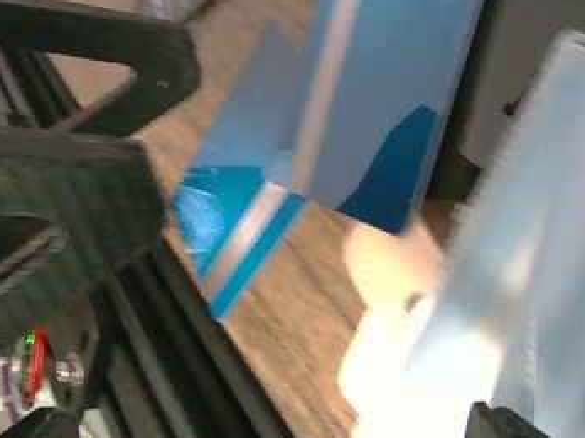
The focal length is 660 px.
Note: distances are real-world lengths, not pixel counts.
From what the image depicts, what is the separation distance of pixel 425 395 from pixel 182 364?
0.140m

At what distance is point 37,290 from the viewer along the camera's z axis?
3.83 inches

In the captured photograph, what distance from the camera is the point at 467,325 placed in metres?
0.125

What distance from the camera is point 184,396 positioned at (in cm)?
24.2

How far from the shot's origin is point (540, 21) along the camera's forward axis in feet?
0.412

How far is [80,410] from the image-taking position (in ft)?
0.977

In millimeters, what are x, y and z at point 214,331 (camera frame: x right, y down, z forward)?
(-28, 40, 237)

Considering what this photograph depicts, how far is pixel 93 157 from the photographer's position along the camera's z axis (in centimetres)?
8.9

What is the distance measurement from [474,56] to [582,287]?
0.052 m

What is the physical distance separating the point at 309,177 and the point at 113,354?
6.20 inches

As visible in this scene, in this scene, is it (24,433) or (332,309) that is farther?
(332,309)

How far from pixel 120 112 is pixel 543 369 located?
0.330ft

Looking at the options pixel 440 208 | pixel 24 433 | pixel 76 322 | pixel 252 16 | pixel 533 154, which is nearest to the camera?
pixel 24 433

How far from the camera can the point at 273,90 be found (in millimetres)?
195

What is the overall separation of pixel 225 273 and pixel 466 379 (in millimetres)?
105

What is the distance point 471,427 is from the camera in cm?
9.9

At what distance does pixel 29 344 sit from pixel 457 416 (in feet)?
0.856

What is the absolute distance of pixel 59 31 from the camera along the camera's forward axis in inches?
5.32

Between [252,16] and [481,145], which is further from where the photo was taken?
[252,16]

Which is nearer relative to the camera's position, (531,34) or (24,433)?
(24,433)

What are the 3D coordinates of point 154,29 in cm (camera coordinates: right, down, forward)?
(-2.9, -4.0, 13.7)

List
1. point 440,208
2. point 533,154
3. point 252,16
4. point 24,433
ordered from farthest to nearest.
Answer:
point 252,16 → point 440,208 → point 533,154 → point 24,433

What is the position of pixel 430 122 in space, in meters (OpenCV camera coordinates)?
(0.028, -0.020, 0.135)
